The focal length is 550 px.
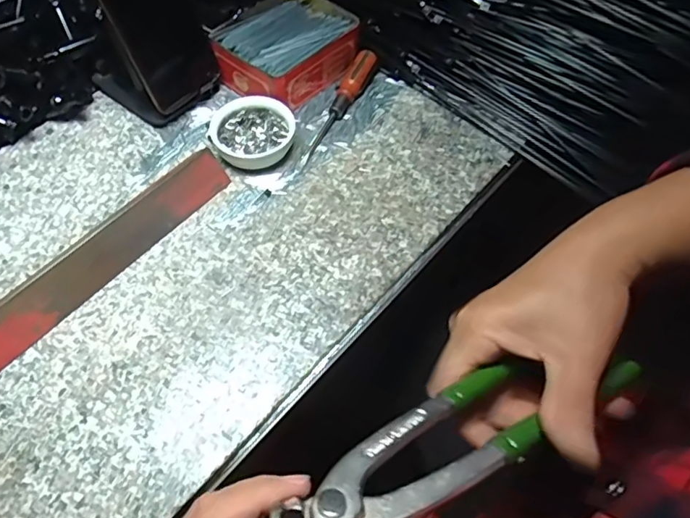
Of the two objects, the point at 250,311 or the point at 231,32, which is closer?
the point at 250,311

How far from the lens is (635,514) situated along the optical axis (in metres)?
0.283

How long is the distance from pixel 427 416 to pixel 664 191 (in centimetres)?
18.9

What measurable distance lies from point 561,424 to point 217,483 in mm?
199

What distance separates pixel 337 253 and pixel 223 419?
0.150 metres

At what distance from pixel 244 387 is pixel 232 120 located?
24.5cm

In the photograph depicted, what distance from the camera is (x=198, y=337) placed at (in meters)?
0.381

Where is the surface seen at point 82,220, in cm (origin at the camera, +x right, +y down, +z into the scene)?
(-21.8, -3.2, 43.0)

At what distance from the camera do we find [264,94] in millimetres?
490

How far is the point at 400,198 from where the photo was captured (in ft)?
1.515

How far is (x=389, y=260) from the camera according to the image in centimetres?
42.8

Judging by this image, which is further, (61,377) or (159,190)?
(159,190)

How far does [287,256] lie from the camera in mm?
423

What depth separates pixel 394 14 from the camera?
551 millimetres

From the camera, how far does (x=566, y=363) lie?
10.52 inches

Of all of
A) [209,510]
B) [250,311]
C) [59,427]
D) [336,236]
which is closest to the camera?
[209,510]

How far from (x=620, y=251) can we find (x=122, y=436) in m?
0.306

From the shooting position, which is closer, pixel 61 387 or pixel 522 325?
pixel 522 325

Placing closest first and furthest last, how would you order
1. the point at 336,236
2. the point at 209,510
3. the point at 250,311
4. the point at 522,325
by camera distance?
the point at 209,510 → the point at 522,325 → the point at 250,311 → the point at 336,236

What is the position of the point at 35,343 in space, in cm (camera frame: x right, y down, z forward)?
(-22.1, 6.0, 36.9)

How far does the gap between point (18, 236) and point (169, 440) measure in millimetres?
218

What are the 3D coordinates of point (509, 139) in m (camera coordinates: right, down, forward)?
(0.144, -0.107, 0.504)

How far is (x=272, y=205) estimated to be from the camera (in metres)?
0.450
